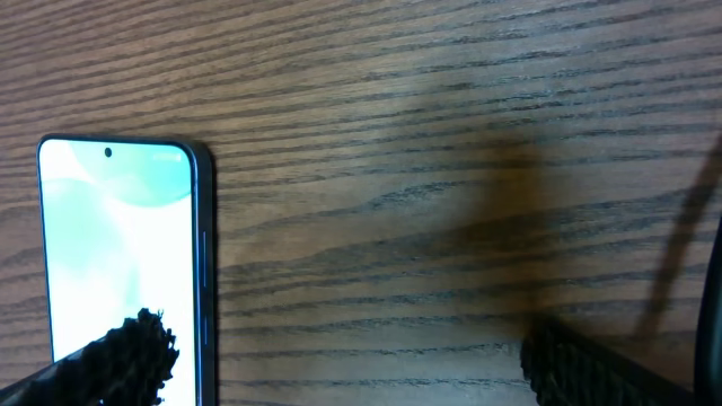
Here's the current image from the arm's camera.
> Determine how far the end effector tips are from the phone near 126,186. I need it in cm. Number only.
9.3
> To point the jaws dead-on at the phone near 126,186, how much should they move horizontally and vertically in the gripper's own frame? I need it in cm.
left by 7.9, up by 2.4
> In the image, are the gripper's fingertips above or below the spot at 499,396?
above
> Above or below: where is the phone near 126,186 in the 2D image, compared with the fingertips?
above
